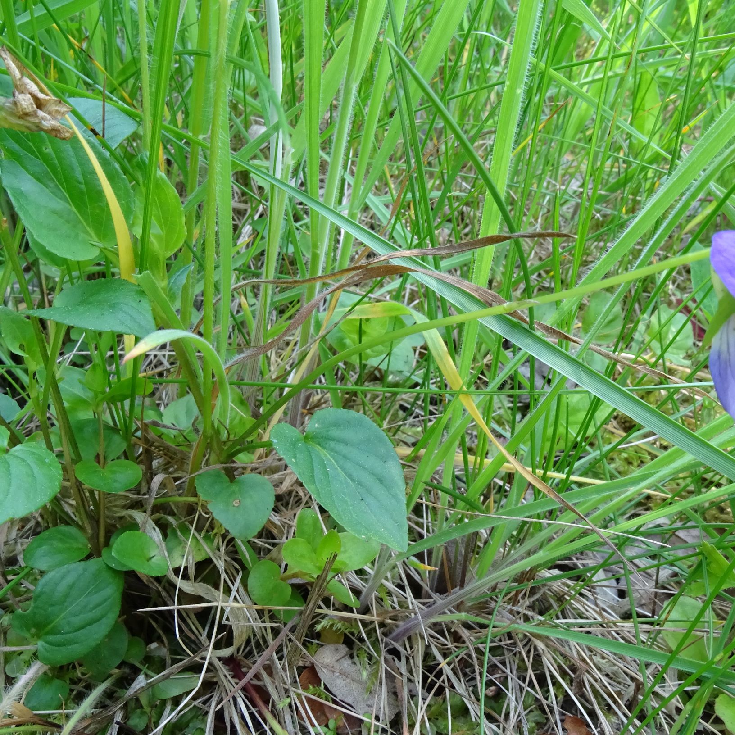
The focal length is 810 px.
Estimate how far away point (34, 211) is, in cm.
7.9
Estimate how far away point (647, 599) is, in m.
0.115
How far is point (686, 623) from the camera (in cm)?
10.0
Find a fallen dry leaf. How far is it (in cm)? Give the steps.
Pixel: (352, 683)
Edges: (317, 651), (390, 718)
Apparent span = sqrt((390 - 317)^2 + (718 - 651)^2) = 99 px
Actual span: about 1.2 cm
Distance from the camera = focal length * actual span / apparent span = 810 * 1.2 / 99 = 9.8 cm
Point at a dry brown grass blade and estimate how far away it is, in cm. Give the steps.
Pixel: (455, 280)
Edges: (240, 283), (680, 380)
Apparent span = sqrt((680 - 240)^2 + (380 - 283)^2) = 451 px
Actual span: about 4.6 cm
Distance from the camera = focal length * actual span / apparent span = 810 * 4.6 / 451 = 8.3 cm
